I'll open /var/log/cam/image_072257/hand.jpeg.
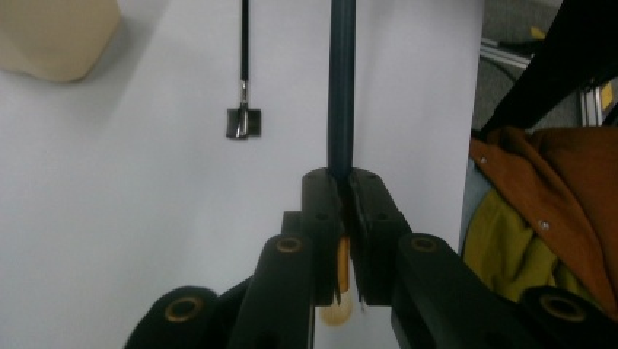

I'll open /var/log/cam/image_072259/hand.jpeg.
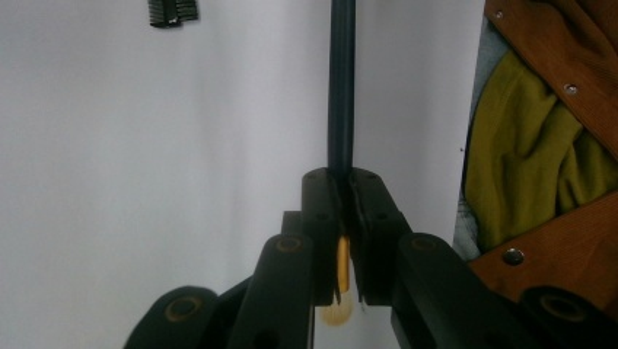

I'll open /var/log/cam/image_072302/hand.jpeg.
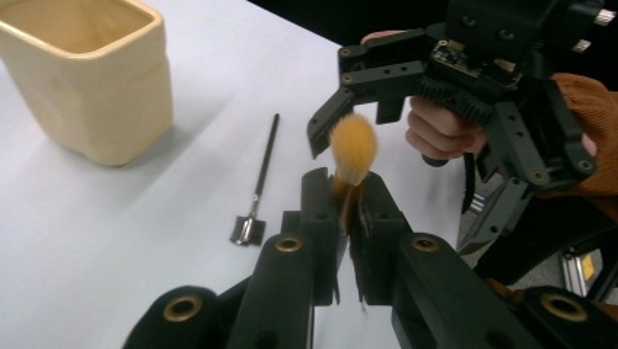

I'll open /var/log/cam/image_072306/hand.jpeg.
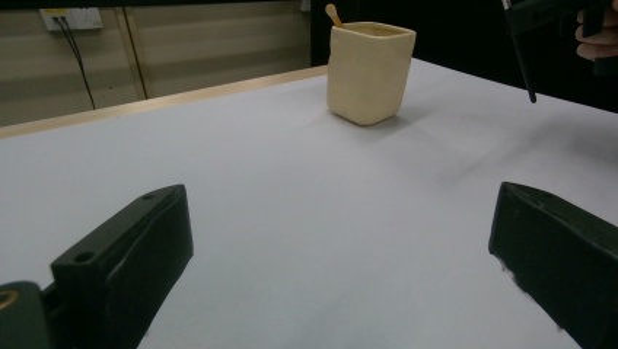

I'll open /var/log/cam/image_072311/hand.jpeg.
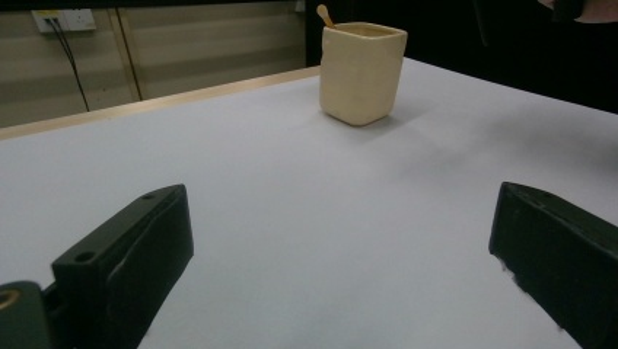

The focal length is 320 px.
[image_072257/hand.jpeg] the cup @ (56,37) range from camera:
19.4 cm
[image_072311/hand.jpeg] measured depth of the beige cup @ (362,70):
36.2 cm
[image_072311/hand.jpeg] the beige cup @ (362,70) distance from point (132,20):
128.2 cm
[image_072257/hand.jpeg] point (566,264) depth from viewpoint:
25.8 cm
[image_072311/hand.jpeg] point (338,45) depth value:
36.5 cm
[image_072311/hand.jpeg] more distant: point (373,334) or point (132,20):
Point (132,20)
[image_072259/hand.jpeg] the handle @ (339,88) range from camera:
11.1 cm
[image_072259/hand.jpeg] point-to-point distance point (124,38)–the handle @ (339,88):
12.9 cm
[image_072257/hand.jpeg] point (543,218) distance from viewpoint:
28.3 cm
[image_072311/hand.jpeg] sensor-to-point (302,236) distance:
24.6 cm
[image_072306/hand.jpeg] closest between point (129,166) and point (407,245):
Point (407,245)
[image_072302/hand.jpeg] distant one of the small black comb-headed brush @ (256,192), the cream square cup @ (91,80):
The small black comb-headed brush
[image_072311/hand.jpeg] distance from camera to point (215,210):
26.6 cm
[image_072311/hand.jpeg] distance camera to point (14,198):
26.6 cm
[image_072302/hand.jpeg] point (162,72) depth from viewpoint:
24.8 cm
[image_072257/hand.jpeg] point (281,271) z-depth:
6.1 cm
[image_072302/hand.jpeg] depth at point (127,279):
21.8 cm
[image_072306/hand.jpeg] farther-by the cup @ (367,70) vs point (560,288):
28.6 cm
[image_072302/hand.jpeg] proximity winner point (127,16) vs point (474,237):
Point (474,237)
